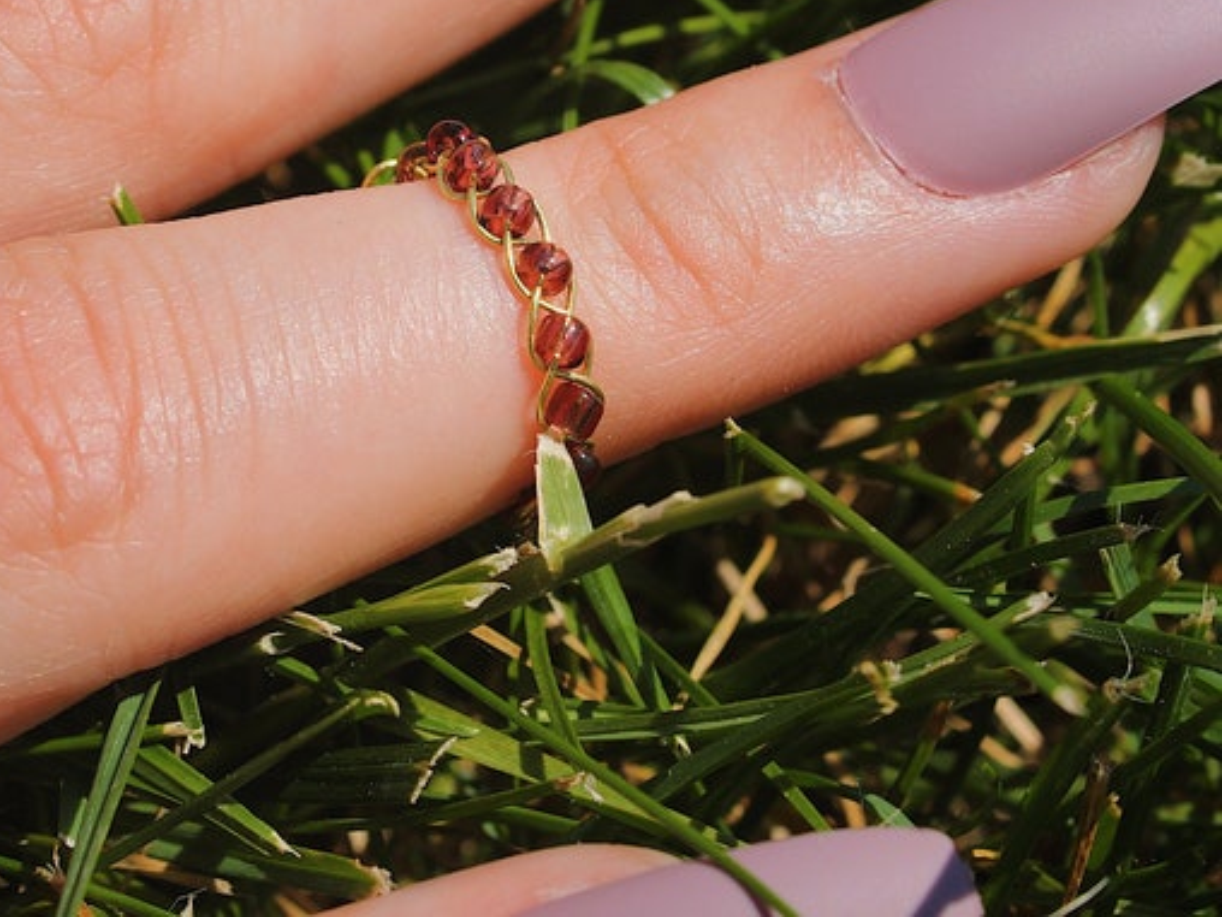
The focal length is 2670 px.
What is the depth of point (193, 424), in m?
0.115
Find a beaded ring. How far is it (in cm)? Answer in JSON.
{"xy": [528, 275], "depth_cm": 11.8}
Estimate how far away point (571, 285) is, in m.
0.118
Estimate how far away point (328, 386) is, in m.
0.116
